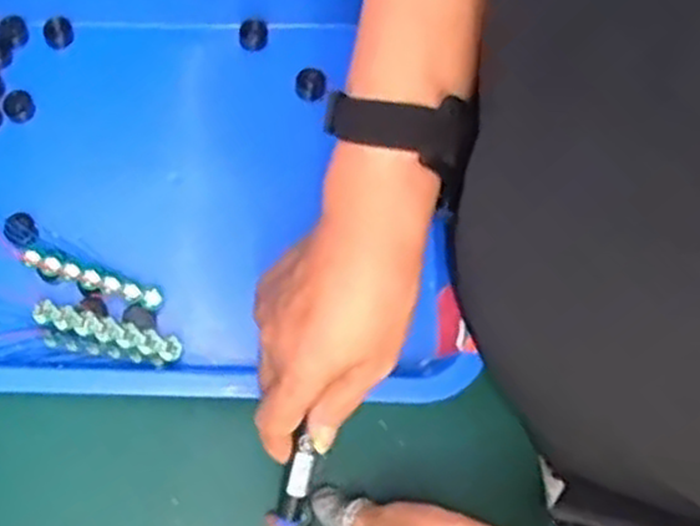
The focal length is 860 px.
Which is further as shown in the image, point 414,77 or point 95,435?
point 95,435

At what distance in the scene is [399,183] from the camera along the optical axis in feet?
1.35

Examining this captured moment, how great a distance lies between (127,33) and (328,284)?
0.30 m

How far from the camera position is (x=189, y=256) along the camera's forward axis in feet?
1.94

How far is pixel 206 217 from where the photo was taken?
0.60m

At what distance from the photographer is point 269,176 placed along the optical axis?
23.89 inches

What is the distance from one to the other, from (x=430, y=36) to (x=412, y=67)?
0.63 inches

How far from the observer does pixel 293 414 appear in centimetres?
43.7

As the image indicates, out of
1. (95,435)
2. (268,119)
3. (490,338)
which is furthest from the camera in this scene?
(268,119)

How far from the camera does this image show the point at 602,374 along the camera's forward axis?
1.322 ft

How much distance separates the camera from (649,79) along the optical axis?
0.790 ft

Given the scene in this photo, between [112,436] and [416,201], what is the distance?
26.3cm

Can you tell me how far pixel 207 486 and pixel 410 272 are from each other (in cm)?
20.5

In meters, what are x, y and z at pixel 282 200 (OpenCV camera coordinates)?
(-0.049, -0.044, 0.603)

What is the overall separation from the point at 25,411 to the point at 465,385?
28.0 centimetres

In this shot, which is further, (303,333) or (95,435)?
(95,435)

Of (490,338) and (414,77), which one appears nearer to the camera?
(414,77)

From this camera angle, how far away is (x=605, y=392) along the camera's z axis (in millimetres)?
411

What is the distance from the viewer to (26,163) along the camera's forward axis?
58.4 cm

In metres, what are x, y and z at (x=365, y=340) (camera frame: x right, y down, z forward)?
(0.006, 0.037, 0.426)

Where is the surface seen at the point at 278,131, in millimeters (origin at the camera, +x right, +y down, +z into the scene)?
(-52, -94, 609)

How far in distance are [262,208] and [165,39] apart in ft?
0.48

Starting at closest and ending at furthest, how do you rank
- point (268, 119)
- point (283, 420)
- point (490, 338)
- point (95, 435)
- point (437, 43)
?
point (437, 43) → point (283, 420) → point (490, 338) → point (95, 435) → point (268, 119)
